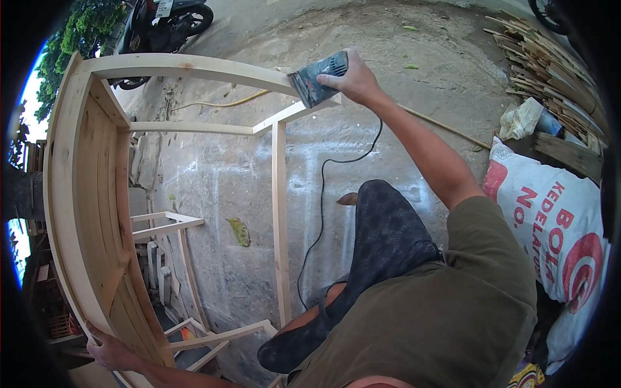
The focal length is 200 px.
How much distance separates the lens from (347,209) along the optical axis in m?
0.82

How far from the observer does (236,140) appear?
1005 millimetres

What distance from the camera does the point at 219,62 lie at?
12.00 inches

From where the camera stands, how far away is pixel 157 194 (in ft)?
4.55

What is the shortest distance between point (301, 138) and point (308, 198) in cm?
27.0

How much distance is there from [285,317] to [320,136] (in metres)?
0.82

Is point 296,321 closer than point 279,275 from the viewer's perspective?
Yes

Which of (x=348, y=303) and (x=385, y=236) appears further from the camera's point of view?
(x=385, y=236)

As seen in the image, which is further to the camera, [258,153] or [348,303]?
[258,153]

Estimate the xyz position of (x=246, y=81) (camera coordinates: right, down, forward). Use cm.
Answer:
(-14.9, -24.9, 37.6)

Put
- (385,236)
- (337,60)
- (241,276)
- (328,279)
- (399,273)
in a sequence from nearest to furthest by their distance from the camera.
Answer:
(337,60) → (399,273) → (385,236) → (328,279) → (241,276)

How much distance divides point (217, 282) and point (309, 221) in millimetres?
867

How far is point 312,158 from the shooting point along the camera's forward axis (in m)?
0.86

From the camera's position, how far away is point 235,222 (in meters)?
1.03

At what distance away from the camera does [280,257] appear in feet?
2.42

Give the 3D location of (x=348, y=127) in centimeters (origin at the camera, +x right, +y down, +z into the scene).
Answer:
(14.9, -27.2, 79.0)

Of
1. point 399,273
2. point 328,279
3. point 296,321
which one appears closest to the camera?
point 399,273

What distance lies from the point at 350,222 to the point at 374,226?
0.24 metres

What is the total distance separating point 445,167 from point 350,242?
0.58 meters

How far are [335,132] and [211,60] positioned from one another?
1.962 ft

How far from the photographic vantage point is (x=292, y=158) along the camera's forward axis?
2.941 feet

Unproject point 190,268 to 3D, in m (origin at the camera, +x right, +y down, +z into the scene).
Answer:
(-0.958, 0.587, 1.252)

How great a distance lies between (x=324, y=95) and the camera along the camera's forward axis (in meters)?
0.42
